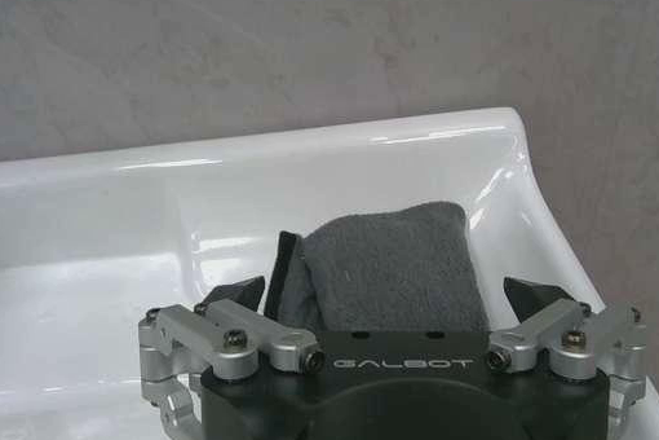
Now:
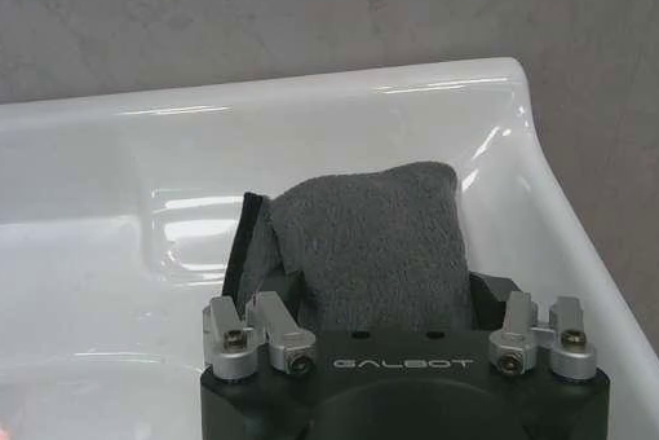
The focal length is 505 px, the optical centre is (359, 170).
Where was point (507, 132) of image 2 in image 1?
[508, 175]
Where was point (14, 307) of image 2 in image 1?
[69, 339]
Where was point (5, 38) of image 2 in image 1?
[65, 99]
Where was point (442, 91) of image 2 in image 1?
[450, 138]
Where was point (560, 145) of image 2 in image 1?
[555, 181]
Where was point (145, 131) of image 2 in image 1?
[186, 178]
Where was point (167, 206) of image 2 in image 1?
[204, 245]
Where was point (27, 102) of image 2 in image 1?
[79, 154]
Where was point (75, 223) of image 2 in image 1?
[120, 261]
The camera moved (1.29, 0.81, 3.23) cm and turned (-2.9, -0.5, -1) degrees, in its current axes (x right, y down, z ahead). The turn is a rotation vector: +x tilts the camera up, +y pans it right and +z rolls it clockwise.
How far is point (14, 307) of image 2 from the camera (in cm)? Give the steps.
Same point in image 1: (69, 339)
Lens distortion: small
Corrected for the turn = (69, 339) rotated by (2.9, 0.5, 1) degrees = (77, 305)
Disparity in x = 77 - 14 = 63 px
Pixels from centre = 77 - 359 = -282 px
Depth = (focal length · move right - pixels from centre · move ahead) / disparity = (505 · 1.29 - (-282) · 3.23) / 63 = (651.45 - (-910.86)) / 63 = 1562.31 / 63 = 24.8 cm
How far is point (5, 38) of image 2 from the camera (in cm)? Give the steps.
Same point in image 1: (65, 99)
Lens distortion: small
Corrected for the turn = (65, 99) rotated by (2.9, 0.5, 1) degrees = (70, 68)
Disparity in x = 70 - 5 = 65 px
Pixels from centre = 70 - 359 = -289 px
Depth = (focal length · move right - pixels from centre · move ahead) / disparity = (505 · 1.29 - (-289) · 3.23) / 65 = (651.45 - (-933.47)) / 65 = 1584.92 / 65 = 24.4 cm
